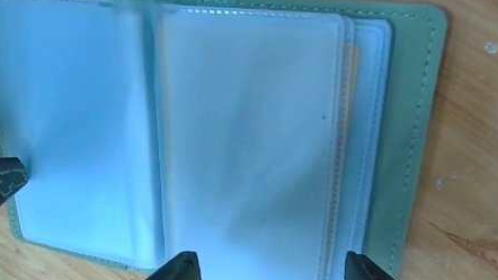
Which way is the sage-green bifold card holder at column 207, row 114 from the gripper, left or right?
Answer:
left
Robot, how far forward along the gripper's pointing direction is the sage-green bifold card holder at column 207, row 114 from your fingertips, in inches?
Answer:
1.5
